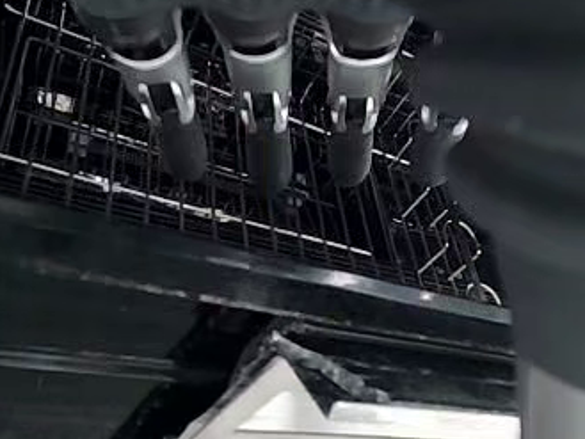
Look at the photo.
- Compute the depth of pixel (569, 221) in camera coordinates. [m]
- 0.051 m
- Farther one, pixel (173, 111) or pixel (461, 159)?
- pixel (173, 111)
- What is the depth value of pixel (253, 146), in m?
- 0.169 m
